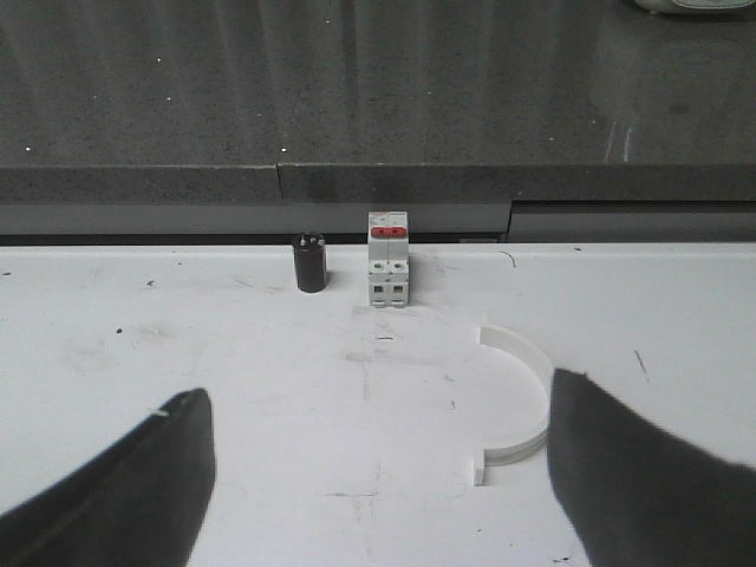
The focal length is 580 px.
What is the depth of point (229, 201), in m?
0.568
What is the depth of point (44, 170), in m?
0.550
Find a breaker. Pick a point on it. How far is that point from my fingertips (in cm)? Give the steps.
Where the fingertips would meet: pixel (389, 429), depth ~ 11.7 cm
Breaker: pixel (386, 227), depth ~ 50.5 cm
Forward = object depth - fingertip depth = 50.5 - 11.7 = 38.8 cm
Right of the fingertips ~ 0.8 cm
Down from the fingertips ~ -6.9 cm
Distance = sqrt(forward**2 + right**2 + down**2) = sqrt(38.8**2 + 0.8**2 + (-6.9)**2) = 39.4 cm
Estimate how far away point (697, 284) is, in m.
0.549
